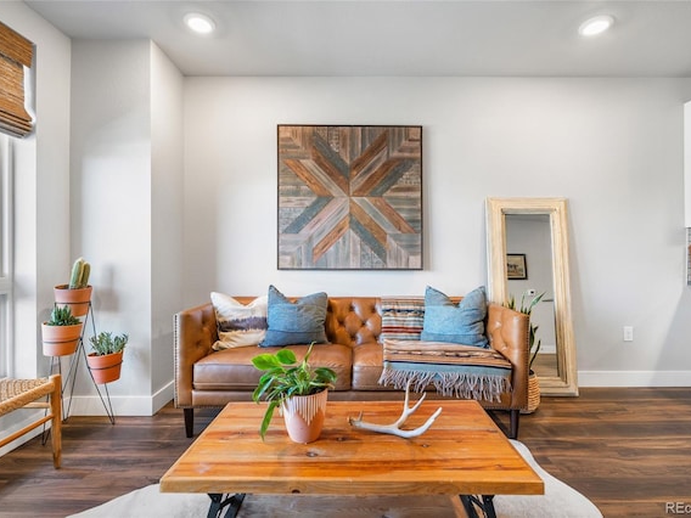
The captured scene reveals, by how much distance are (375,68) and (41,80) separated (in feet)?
7.50

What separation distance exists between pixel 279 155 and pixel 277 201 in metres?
0.38

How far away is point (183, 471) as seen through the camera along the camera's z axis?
1092 mm

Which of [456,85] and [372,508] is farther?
[456,85]

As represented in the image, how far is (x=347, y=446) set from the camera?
1232 millimetres

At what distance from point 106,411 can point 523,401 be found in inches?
108

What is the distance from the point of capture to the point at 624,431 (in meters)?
2.15

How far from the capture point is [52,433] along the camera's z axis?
6.10 feet

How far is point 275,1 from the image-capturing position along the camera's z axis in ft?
7.07

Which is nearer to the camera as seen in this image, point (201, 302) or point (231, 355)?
point (231, 355)

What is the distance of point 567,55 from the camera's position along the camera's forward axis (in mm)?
2617

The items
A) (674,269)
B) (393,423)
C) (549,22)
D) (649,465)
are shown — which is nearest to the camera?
(393,423)

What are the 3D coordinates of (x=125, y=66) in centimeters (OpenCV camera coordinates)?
(-156, -137, 255)

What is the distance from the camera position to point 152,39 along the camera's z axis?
2544 mm

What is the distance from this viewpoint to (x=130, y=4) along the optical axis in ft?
7.22

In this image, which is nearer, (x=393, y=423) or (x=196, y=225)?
(x=393, y=423)

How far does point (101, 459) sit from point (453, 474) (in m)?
1.92

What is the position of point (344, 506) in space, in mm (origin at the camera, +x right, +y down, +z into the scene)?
(-1, 1074, 1533)

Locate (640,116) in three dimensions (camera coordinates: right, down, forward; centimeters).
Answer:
(250, -121, 292)

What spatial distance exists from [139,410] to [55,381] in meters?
0.73

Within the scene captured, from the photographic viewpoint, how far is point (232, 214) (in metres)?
3.00

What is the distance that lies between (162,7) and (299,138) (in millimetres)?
1180

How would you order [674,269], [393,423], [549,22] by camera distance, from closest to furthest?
[393,423], [549,22], [674,269]
